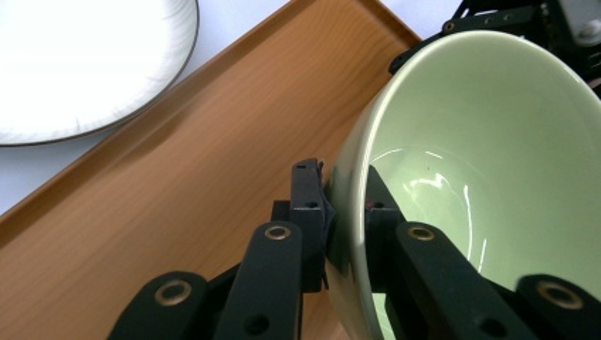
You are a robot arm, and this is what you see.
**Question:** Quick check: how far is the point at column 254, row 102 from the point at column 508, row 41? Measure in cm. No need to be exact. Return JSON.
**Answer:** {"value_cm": 15}

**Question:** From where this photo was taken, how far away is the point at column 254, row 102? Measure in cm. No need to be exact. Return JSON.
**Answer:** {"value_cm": 22}

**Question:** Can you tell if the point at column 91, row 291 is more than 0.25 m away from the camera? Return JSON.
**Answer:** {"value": false}

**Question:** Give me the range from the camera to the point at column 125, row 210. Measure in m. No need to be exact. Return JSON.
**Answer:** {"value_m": 0.17}

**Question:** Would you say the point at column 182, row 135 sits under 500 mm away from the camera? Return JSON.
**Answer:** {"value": true}

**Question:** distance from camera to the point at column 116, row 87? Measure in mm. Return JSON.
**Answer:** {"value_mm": 186}

